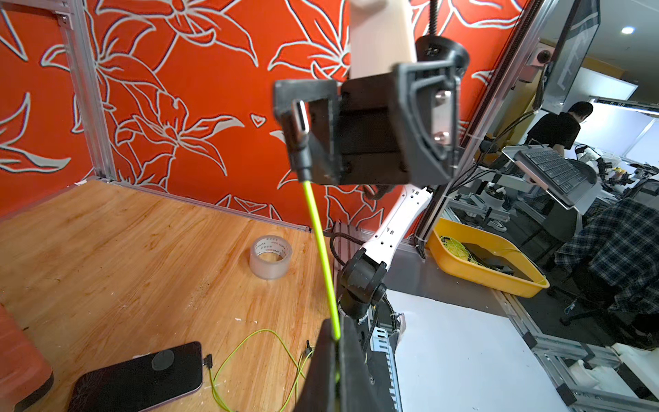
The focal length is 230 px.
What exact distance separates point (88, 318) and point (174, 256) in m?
0.157

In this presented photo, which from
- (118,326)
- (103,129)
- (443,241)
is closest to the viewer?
(118,326)

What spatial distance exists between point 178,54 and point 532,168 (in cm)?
89.2

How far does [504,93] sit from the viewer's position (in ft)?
1.948

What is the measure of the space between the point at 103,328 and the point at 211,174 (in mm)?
445

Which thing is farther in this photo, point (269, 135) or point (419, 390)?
point (269, 135)

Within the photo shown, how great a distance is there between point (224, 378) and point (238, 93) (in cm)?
59.1

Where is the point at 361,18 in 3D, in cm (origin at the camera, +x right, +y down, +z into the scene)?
(2.2, -13.3, 18.1)

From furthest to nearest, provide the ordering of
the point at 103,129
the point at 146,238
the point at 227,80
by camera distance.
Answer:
the point at 103,129 → the point at 227,80 → the point at 146,238

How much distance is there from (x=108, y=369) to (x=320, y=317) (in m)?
0.334

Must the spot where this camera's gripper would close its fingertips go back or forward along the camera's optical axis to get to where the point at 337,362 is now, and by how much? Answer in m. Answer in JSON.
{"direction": "back", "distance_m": 0.022}

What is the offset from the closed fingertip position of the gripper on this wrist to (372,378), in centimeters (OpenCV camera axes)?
(6.8, 24.8, 31.5)

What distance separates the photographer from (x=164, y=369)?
0.347m

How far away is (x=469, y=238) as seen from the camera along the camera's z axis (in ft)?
2.931

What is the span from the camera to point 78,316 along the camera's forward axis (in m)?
0.378

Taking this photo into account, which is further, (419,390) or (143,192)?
(143,192)

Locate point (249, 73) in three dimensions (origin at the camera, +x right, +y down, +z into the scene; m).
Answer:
(-0.217, -0.302, 0.593)

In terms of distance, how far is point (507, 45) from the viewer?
56.4 cm

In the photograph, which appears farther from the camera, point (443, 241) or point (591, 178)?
point (443, 241)

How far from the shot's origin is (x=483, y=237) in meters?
0.888

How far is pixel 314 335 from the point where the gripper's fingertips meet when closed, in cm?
41.1

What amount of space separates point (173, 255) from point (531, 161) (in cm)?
85.0

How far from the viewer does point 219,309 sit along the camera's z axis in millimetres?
446

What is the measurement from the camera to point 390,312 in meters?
0.541

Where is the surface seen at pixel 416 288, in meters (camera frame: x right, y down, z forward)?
(0.228, 0.228, 0.631)

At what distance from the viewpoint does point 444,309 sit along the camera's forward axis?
596 mm

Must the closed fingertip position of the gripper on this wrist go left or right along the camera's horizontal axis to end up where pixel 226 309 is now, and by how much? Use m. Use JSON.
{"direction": "left", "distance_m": 0.210}
